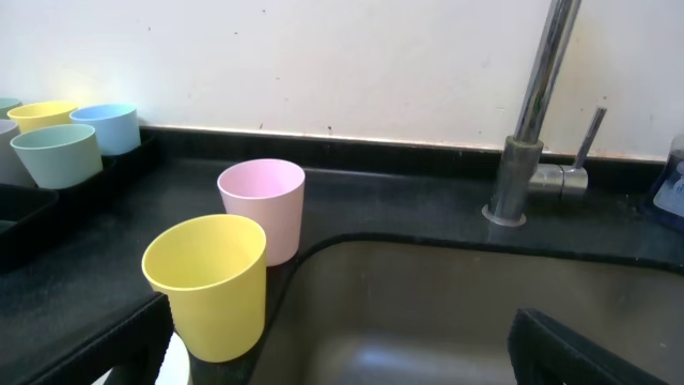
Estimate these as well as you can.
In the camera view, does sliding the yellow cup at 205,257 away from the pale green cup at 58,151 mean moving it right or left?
right
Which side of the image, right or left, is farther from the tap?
left
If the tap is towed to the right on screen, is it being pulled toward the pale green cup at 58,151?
no
